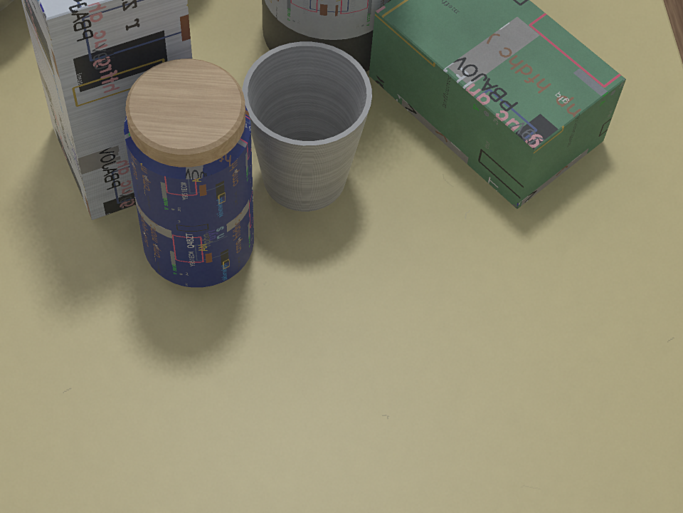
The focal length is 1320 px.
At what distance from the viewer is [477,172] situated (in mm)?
819

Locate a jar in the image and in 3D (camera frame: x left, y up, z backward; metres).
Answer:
[191, 171], at (0.076, 0.043, -0.667)

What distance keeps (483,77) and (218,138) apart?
0.637 feet

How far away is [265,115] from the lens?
783 mm

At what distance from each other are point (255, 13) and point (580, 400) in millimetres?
336

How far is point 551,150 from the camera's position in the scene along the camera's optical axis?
2.546 ft

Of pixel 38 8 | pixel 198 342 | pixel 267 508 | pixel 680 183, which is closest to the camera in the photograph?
pixel 38 8

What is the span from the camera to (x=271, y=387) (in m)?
0.742

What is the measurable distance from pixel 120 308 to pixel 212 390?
75mm

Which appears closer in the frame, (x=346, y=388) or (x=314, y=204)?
(x=346, y=388)

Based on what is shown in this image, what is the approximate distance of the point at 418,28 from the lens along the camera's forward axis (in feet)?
2.607

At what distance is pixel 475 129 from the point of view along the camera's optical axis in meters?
0.791

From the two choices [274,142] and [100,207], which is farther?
[100,207]

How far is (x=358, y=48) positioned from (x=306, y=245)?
0.135 meters

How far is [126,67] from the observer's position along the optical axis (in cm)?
68.9

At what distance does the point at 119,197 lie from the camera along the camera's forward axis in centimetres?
78.4

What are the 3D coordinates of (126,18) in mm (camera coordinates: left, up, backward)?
(107, 118, -658)

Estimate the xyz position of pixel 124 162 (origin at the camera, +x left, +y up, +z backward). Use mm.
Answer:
(124, 54, -758)
